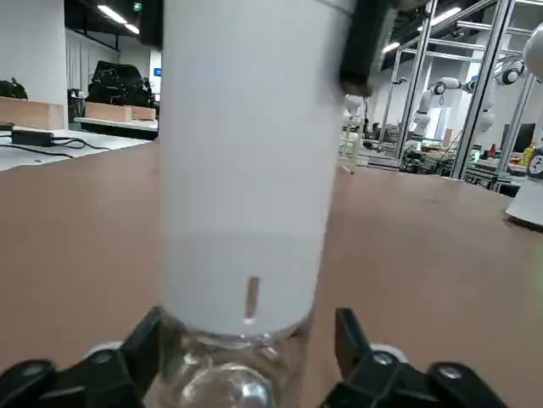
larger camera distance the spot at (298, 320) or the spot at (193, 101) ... the spot at (298, 320)
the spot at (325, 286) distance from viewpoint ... 30 centimeters
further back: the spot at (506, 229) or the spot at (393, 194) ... the spot at (393, 194)
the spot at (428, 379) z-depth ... 10 centimeters
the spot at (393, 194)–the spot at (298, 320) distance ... 74 centimeters
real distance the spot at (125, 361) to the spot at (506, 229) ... 69 centimeters
